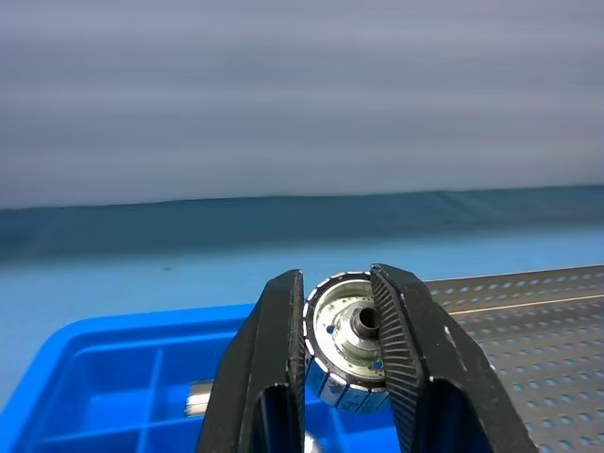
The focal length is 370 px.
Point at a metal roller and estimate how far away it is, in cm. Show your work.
Position in the image: (341, 327)
Edges: (334, 276), (348, 410)
Size in pixels = sqrt((348 - 334)^2 + (410 - 276)^2) = 135 px
Physical size: about 3.4 cm
Depth = focal length * physical size / size in pixels = 370 * 3.4 / 135 = 9.3 cm
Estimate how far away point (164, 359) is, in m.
0.242
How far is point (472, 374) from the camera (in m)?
0.062
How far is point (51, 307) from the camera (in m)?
0.336
